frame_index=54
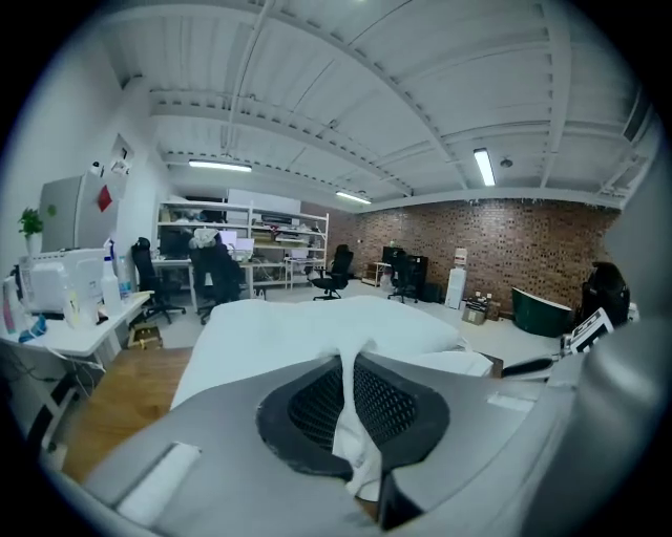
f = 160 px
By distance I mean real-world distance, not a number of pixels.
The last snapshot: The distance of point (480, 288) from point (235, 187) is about 5.89m.
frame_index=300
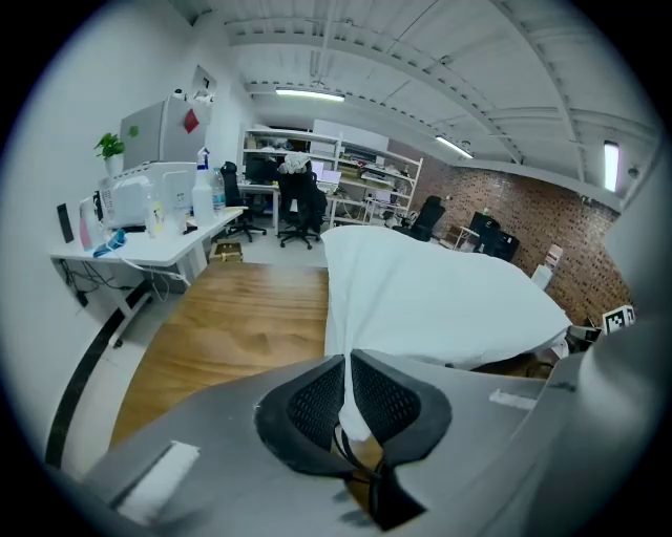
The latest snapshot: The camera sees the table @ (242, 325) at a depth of 0.22m.
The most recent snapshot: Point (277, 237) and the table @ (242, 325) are 2.38m apart.
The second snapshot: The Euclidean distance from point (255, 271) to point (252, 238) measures 2.22m.
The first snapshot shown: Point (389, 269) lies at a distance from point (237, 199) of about 5.62m.
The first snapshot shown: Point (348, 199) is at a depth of 4.93m.
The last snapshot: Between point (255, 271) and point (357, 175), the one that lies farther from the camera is point (357, 175).
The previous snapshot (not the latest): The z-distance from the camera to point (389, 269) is 4.29m.
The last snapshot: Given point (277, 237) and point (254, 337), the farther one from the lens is point (277, 237).
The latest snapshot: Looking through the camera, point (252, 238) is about 2.19m away.
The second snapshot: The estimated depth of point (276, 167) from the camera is 2.49m.
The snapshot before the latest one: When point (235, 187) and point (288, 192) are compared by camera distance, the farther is point (288, 192).
